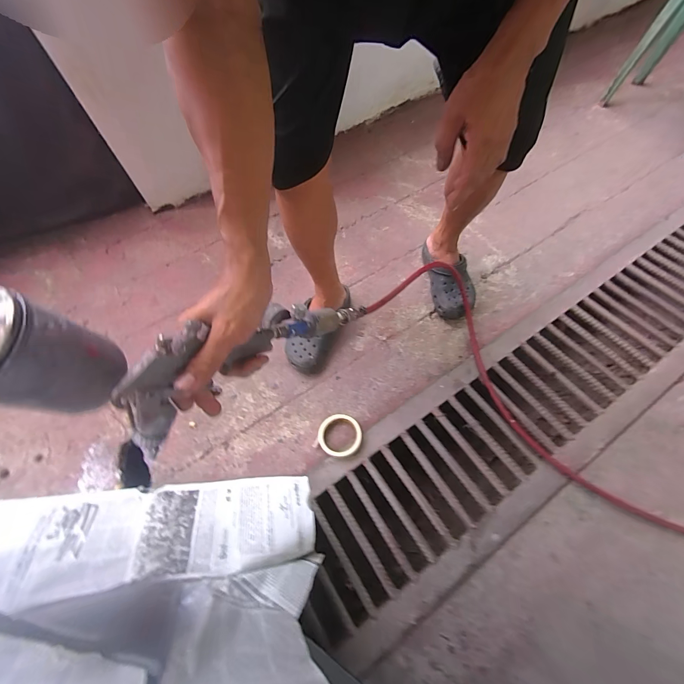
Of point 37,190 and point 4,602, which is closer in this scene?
point 4,602

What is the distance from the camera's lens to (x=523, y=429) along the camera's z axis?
0.739 metres

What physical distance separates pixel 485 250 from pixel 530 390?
45.2 cm

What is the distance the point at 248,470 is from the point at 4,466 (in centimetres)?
60.3

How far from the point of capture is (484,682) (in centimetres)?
56.1

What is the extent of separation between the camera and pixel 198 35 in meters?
0.269

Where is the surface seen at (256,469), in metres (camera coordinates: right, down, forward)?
(-0.191, 0.284, 0.728)

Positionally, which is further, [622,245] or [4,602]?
[622,245]

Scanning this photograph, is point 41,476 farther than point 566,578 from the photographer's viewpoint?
Yes

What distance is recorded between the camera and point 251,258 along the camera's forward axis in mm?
318

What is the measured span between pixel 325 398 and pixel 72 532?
1.645 feet

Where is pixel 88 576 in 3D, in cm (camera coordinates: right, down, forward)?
(-35.9, 33.3, 46.4)

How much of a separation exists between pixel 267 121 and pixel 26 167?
129.8cm

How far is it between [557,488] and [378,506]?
376 mm

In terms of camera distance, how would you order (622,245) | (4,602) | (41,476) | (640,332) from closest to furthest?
(4,602)
(41,476)
(640,332)
(622,245)

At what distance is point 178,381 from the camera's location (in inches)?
11.30

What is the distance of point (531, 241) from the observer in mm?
1020

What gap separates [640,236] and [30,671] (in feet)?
4.928

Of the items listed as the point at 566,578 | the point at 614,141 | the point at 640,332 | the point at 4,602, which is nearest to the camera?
the point at 4,602

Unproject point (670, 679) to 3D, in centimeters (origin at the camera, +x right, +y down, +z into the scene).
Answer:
(55.8, 57.4, 55.5)

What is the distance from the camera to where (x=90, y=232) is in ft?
3.660

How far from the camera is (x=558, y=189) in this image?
1.137 metres

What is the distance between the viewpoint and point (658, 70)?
160.7 centimetres
